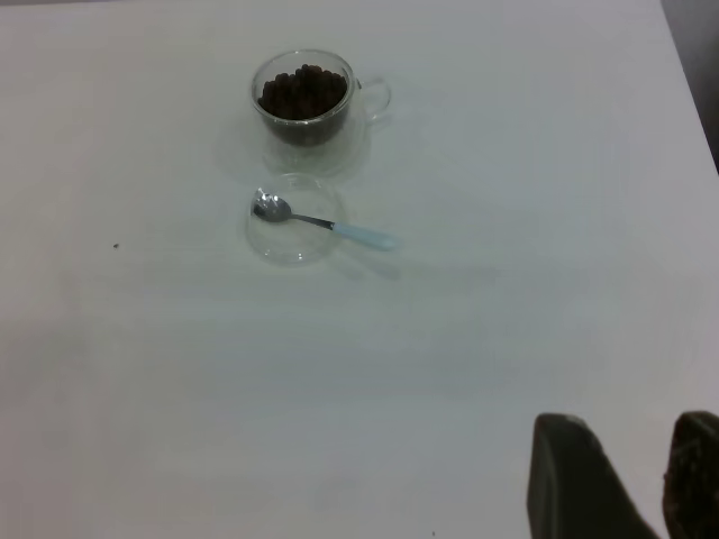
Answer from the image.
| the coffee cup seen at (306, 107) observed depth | 57.3 cm |
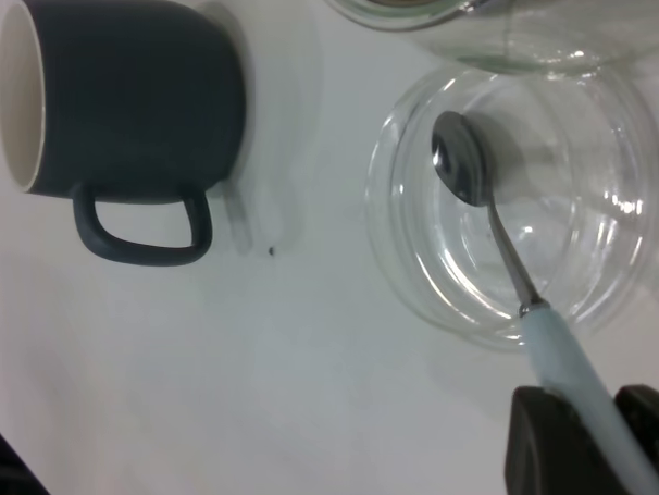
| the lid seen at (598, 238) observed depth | 18.0 cm |
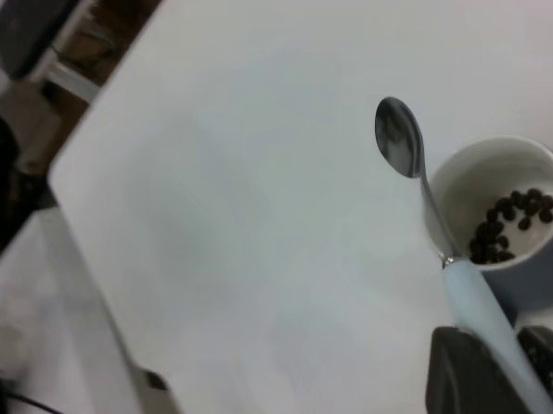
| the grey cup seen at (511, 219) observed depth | 36.4 cm |
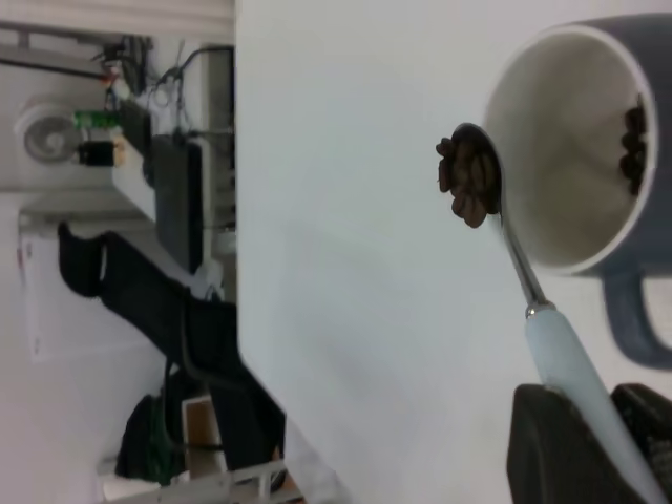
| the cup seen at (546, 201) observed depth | 24.3 cm |
